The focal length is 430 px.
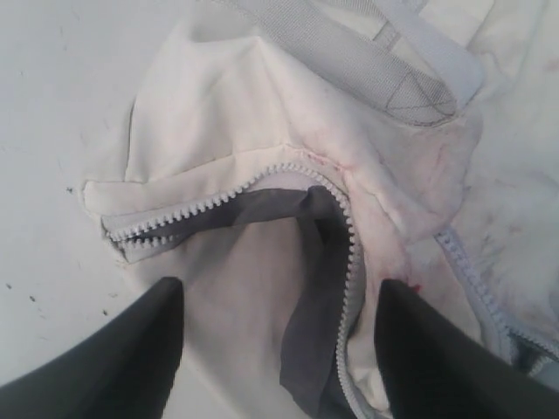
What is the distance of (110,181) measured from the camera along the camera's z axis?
167mm

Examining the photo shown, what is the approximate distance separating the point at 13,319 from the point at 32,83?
10.4 cm

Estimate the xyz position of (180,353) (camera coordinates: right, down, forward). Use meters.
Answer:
(-0.026, 0.043, 0.114)

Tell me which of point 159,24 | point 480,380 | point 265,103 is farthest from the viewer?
point 159,24

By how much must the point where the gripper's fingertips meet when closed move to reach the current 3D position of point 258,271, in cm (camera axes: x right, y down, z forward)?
(-1.2, 0.9, 9.3)

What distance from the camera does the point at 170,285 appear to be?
0.345 ft

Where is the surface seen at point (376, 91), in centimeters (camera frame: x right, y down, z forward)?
(4.8, -4.8, 21.1)

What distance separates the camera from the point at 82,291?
20.3cm

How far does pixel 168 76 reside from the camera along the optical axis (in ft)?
0.592

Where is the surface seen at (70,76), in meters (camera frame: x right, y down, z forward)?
(-0.097, -0.053, 0.203)

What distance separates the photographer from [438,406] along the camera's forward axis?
81 mm

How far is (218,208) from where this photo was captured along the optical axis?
0.540 feet

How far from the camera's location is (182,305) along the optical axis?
0.378 feet

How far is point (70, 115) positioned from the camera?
203 millimetres

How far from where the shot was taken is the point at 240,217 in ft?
0.555

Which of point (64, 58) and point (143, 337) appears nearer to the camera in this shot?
point (143, 337)

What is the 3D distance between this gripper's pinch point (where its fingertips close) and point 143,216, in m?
0.073

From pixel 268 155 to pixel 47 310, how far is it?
0.126 m

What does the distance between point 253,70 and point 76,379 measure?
0.408ft

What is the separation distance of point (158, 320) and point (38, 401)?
0.108ft

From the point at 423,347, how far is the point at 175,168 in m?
0.110

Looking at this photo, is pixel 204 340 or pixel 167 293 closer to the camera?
pixel 167 293

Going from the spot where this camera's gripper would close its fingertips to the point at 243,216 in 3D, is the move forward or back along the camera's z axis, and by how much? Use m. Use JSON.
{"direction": "forward", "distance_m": 0.049}

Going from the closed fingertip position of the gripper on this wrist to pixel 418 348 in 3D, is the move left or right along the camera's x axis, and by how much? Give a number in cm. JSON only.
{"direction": "right", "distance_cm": 2.8}

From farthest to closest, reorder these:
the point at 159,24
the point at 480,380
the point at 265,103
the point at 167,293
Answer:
the point at 159,24, the point at 265,103, the point at 167,293, the point at 480,380

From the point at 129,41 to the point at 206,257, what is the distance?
11.6 centimetres
